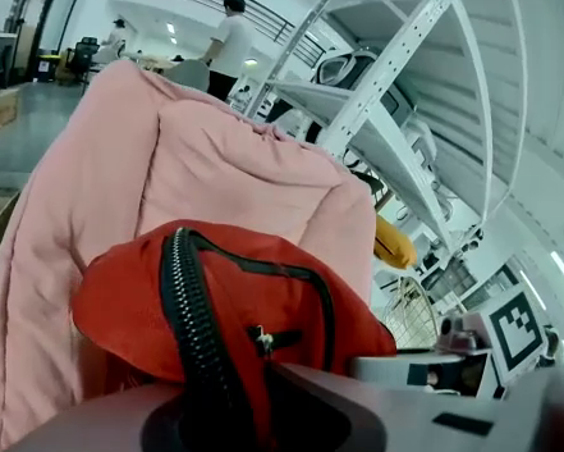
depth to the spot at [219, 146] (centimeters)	30.6
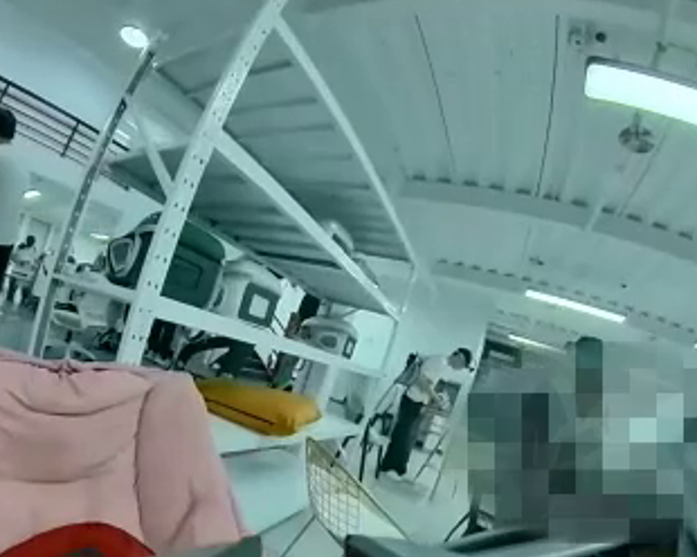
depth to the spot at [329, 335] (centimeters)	212.6
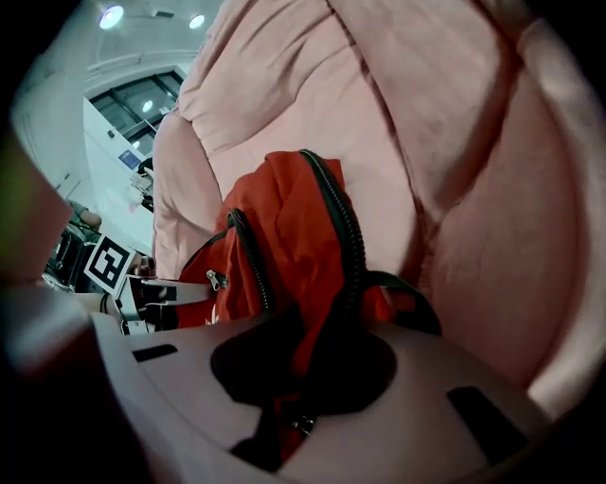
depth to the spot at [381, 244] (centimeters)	13.7
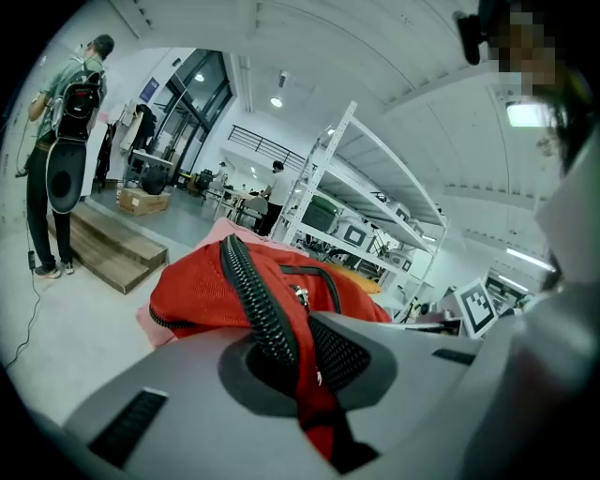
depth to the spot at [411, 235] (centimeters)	121.6
